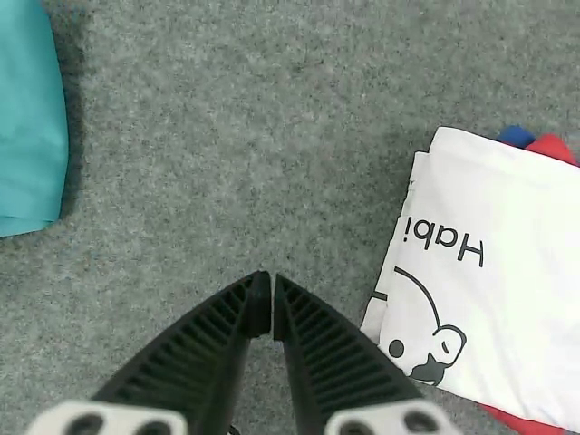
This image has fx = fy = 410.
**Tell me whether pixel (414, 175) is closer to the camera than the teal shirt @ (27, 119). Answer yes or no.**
no

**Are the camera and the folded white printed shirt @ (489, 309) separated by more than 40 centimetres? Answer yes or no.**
no

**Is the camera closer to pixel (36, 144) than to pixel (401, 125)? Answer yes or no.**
yes

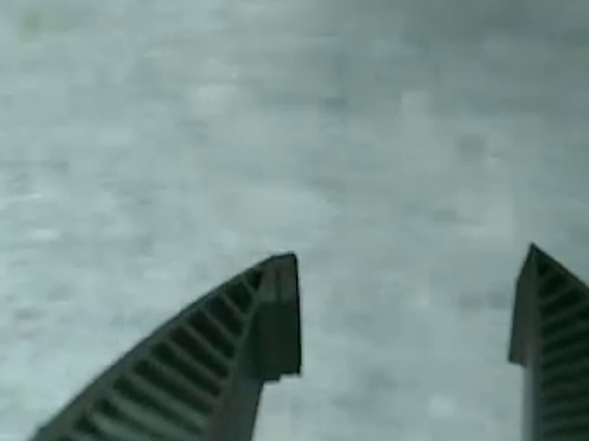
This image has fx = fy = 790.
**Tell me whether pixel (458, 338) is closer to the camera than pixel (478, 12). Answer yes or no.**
no

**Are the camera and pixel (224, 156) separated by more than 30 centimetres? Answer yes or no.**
no

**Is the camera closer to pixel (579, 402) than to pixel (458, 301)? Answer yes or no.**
yes

